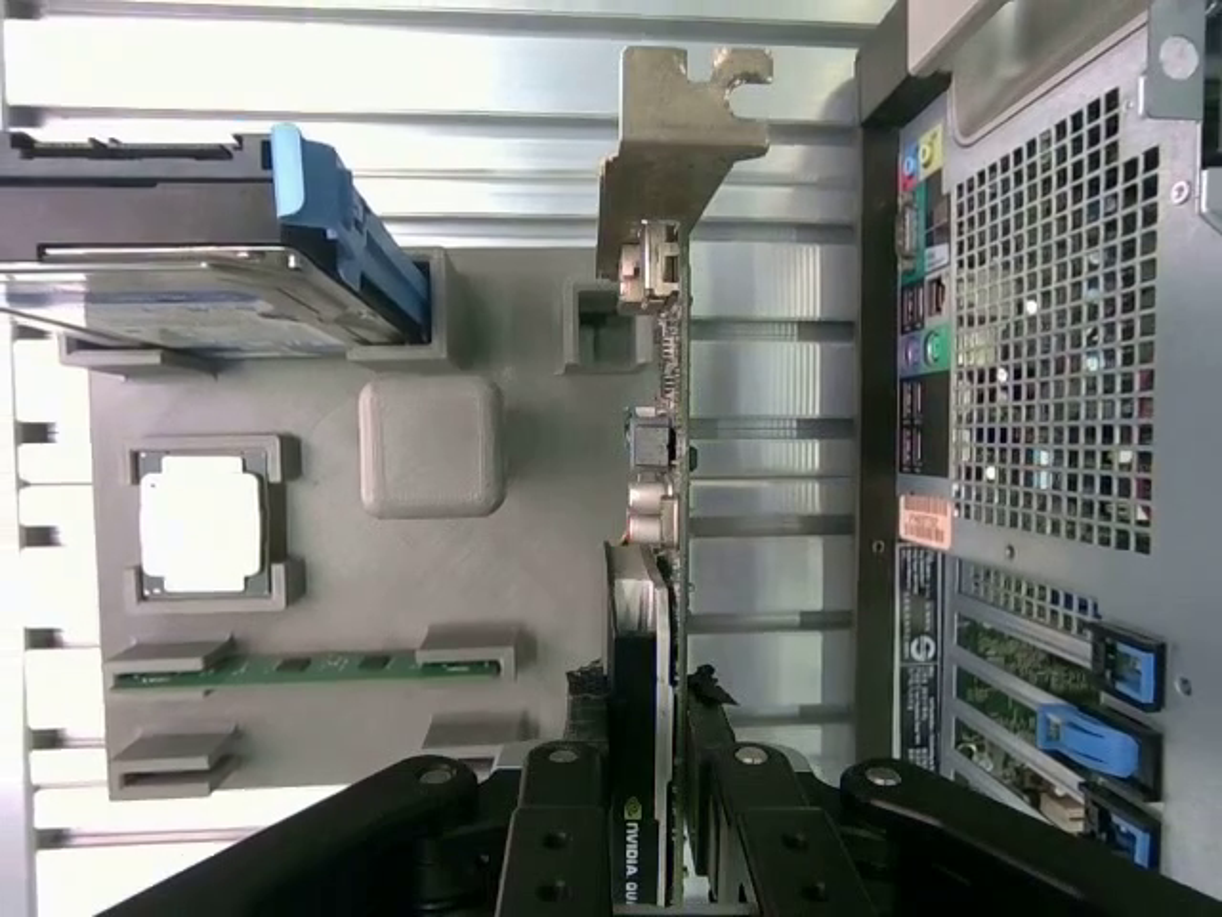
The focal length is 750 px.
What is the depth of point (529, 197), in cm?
29.8
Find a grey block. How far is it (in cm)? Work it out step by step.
Pixel: (430, 430)
Opposite edges: (361, 447), (501, 447)
Apparent size = 501 - 361 = 140 px
Real size: about 2.8 cm
Distance = focal length * real size / apparent size = 750 * 2.8 / 140 = 15.0 cm
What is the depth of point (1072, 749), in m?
0.184
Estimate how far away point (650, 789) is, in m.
0.134
